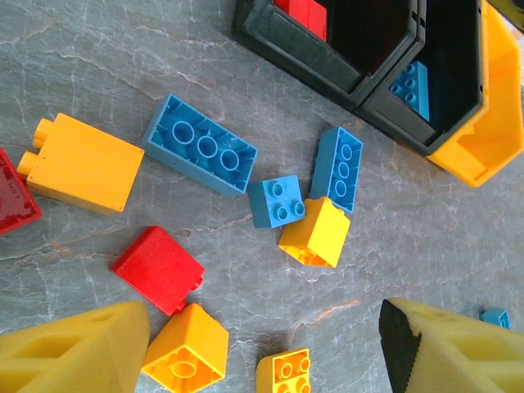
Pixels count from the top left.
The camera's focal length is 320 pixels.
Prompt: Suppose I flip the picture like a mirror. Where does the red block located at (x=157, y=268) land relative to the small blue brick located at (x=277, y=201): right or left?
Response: Right

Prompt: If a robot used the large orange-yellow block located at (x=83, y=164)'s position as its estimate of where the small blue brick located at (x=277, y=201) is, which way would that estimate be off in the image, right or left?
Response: Left

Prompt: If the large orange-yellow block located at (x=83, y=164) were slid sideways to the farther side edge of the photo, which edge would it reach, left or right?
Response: Right

